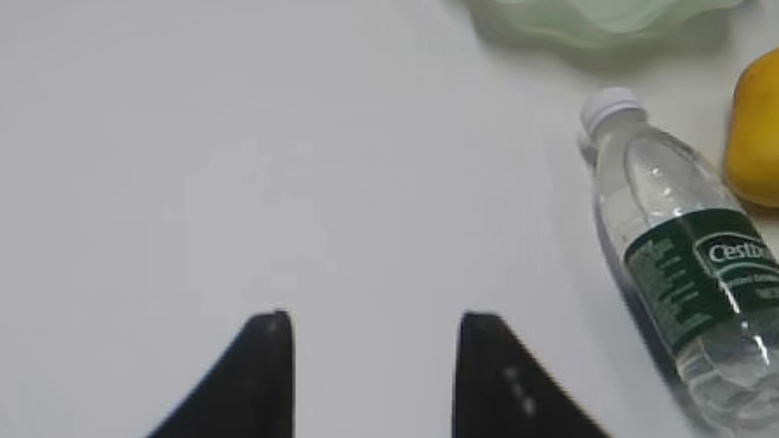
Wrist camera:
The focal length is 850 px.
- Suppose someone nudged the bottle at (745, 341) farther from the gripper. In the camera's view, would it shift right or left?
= right
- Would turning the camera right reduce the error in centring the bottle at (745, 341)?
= yes
